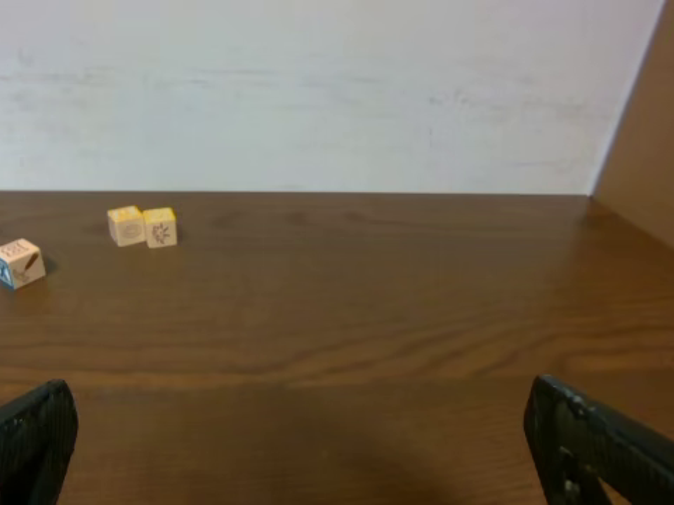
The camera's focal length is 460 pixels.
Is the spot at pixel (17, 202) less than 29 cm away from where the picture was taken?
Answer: No
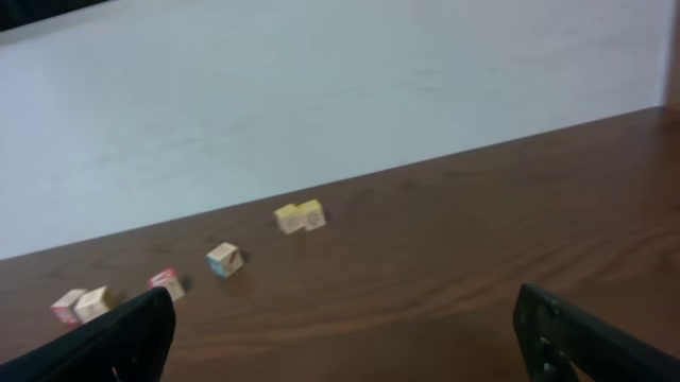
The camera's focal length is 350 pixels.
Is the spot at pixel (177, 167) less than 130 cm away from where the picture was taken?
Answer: Yes
